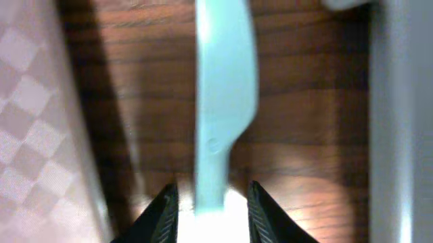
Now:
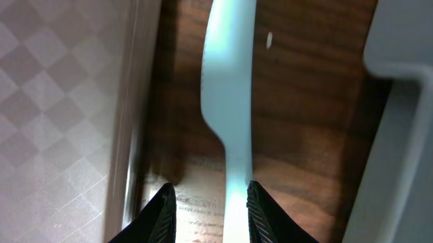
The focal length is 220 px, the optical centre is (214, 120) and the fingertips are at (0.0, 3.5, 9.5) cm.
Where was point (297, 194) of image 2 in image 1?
[298, 174]
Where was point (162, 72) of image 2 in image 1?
[98, 91]
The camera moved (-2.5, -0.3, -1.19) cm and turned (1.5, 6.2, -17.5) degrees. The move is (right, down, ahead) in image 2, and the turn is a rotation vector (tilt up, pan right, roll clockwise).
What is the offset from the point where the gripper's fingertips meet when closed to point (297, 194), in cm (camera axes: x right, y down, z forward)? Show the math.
Match in image 1: (298, 174)
Lens distortion: small
Corrected for the turn = (298, 174) rotated by (-1.5, -6.2, 17.5) degrees = (252, 197)
Parallax in x = 252 - 297 = -45 px
Pixels from centre = 252 - 214 = 38 px
Depth = (focal length · move right - pixels from centre · move ahead) / parallax = (220 · (-2.5) - 38 · (-1.19)) / (-45) = (-550 - (-45.22)) / (-45) = -504.78 / (-45) = 11.2 cm
Right of the camera = (x - centre x) · depth / focal length = (297 - 214) · 11.2 / 220 = 4.2 cm
Down from the camera = (y - centre y) · depth / focal length = (194 - 120) · 11.2 / 220 = 3.8 cm
Offset = (right, down, depth) - fingertips = (4.2, 3.8, 11.2) - (0.0, 3.5, 9.5) = (4.2, 0.3, 1.7) cm
If I closed now, would that point be between the fingertips? maybe
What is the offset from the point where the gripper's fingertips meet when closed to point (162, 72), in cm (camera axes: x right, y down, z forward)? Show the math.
Match in image 1: (98, 91)
Lens distortion: small
Corrected for the turn = (98, 91) rotated by (-1.5, -6.2, 17.5) degrees = (81, 56)
Parallax in x = 81 - 162 = -81 px
Pixels from centre = 81 - 214 = -133 px
Depth = (focal length · move right - pixels from centre · move ahead) / parallax = (220 · (-2.5) - (-133) · (-1.19)) / (-81) = (-550 - 158.27) / (-81) = -708.27 / (-81) = 8.7 cm
Right of the camera = (x - centre x) · depth / focal length = (162 - 214) · 8.7 / 220 = -2.1 cm
Down from the camera = (y - centre y) · depth / focal length = (72 - 120) · 8.7 / 220 = -1.9 cm
Offset = (right, down, depth) - fingertips = (-2.1, -1.9, 8.7) - (0.0, 3.5, 9.5) = (-2.1, -5.4, -0.8) cm
If I closed now, would that point be between the fingertips? no
